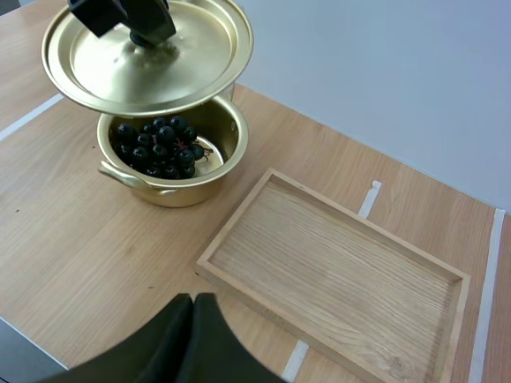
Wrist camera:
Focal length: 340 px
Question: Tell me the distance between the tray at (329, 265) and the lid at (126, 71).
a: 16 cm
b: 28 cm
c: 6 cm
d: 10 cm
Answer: b: 28 cm

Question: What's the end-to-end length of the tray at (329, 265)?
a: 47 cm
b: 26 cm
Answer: b: 26 cm

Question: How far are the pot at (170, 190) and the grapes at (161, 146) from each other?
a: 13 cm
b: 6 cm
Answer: b: 6 cm

